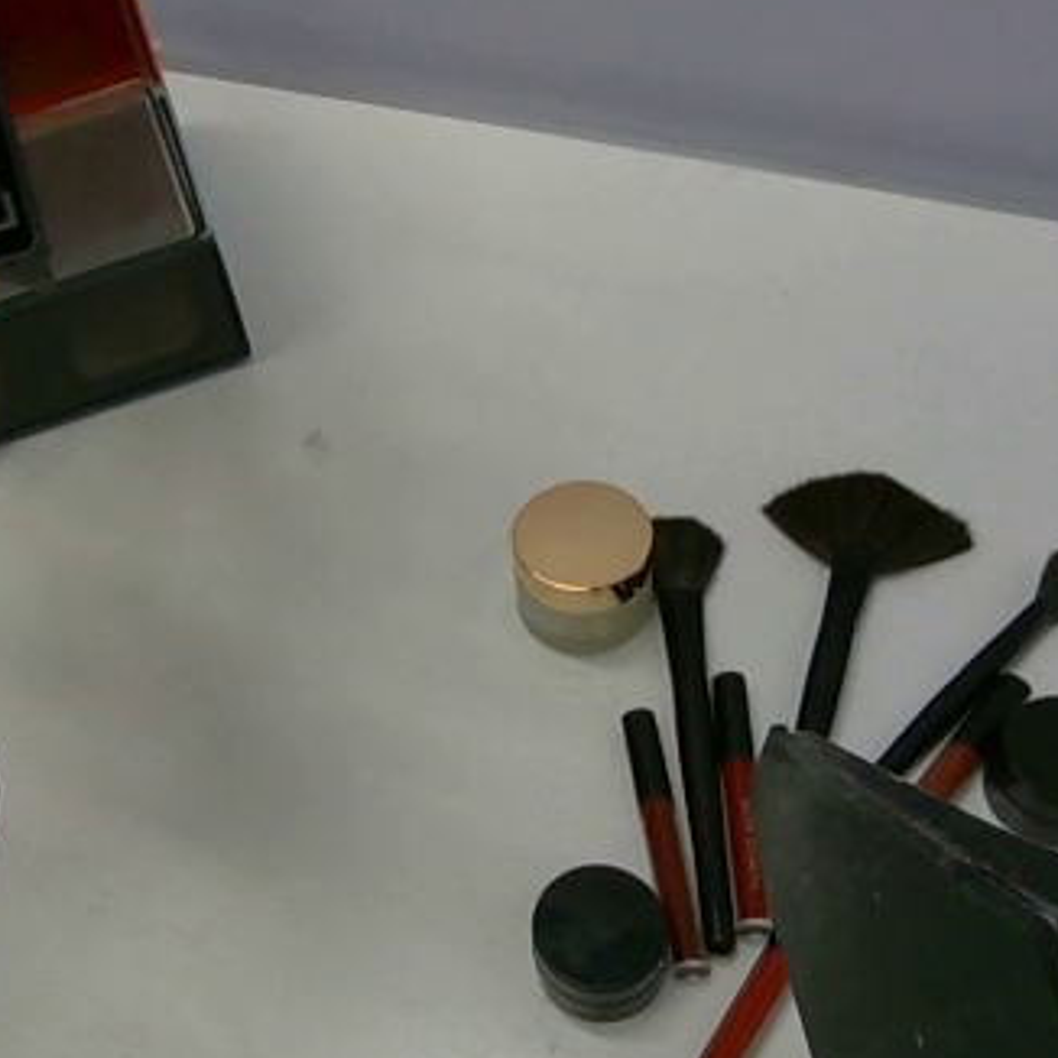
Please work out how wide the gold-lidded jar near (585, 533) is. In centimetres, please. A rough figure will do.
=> 5 centimetres
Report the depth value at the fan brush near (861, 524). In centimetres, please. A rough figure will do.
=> 53 centimetres
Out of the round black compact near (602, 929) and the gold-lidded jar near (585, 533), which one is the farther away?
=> The gold-lidded jar
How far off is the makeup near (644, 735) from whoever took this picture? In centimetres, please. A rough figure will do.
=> 49 centimetres
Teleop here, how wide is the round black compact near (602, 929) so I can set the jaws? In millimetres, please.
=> 43 millimetres
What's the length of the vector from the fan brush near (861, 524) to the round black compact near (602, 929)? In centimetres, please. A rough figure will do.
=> 22 centimetres
